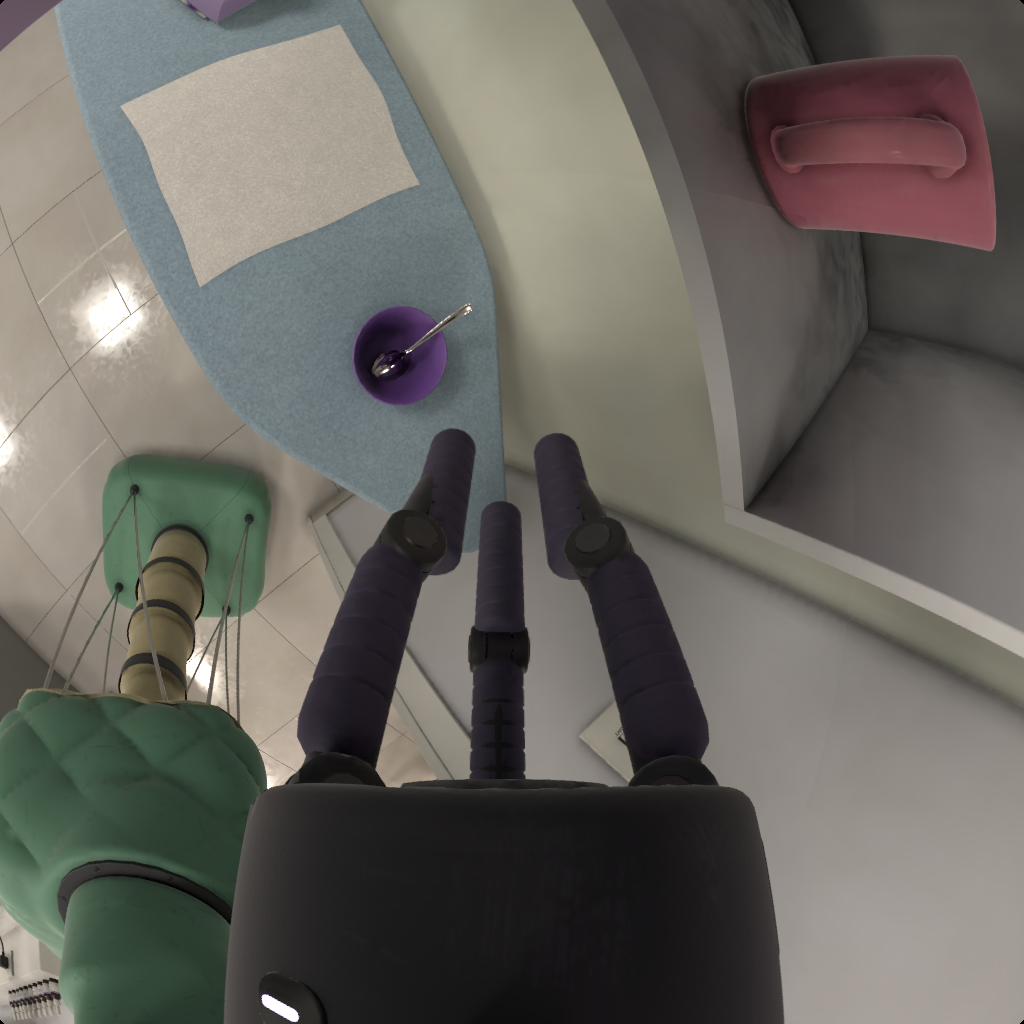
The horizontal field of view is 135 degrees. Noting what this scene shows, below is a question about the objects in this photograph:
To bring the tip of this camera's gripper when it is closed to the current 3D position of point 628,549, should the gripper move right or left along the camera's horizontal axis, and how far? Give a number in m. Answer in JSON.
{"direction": "right", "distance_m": 0.027}

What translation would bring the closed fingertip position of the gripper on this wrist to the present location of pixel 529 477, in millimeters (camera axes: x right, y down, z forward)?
(43, -74, 869)

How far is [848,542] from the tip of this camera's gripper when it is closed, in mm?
137

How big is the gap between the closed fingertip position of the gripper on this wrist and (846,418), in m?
0.201

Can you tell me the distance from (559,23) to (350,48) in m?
0.273

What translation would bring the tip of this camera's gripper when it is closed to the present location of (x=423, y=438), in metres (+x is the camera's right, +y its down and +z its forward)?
(-0.110, -0.089, 0.412)

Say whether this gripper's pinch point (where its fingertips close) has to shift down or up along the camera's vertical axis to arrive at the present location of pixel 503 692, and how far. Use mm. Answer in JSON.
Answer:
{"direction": "down", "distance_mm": 51}

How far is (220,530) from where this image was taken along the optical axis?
998 mm

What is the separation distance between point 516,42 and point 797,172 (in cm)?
41.8

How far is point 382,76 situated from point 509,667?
64.1cm

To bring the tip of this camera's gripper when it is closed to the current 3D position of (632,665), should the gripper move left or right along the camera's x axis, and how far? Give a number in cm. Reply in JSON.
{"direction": "right", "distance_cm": 2.3}

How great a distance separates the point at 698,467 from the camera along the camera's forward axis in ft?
1.773

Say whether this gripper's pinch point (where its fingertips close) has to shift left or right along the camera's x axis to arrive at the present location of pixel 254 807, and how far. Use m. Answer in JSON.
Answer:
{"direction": "left", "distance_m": 0.030}

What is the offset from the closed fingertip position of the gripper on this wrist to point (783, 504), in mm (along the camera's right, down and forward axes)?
(122, 2, 36)

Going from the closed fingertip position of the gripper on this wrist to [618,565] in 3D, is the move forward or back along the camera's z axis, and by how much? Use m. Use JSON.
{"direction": "back", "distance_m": 0.047}

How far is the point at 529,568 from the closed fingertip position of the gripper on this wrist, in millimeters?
648

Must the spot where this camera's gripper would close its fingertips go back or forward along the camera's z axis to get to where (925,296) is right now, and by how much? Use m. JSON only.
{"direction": "forward", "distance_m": 0.054}

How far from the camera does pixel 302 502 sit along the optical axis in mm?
1300

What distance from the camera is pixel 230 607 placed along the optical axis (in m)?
1.068

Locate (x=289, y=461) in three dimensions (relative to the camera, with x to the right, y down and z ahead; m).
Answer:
(-0.698, -0.158, 1.236)
